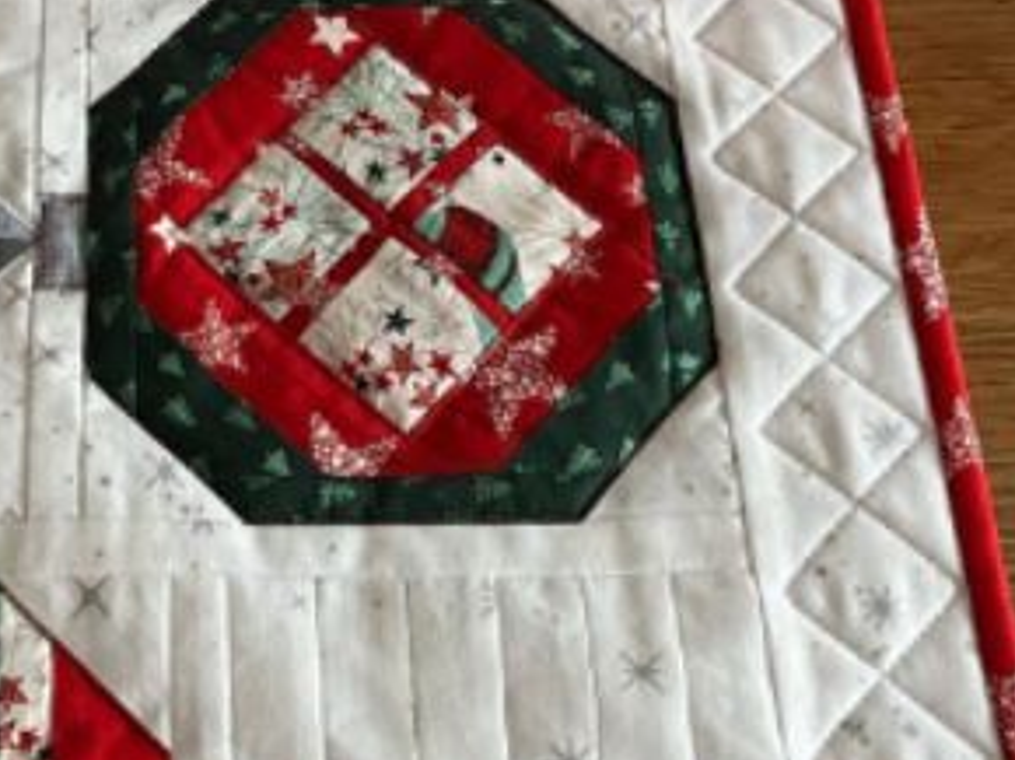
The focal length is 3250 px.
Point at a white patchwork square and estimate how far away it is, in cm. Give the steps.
Location: (400, 334)
Edge pixels: (330, 302), (474, 372)
Apparent size = sqrt((474 - 330)^2 + (372 - 302)^2) = 160 px
Real size ≈ 3.9 cm
Depth = focal length * real size / apparent size = 3250 * 3.9 / 160 = 79.2 cm
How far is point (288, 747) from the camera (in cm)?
75.0
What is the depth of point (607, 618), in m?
0.763
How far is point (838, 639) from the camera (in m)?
0.759
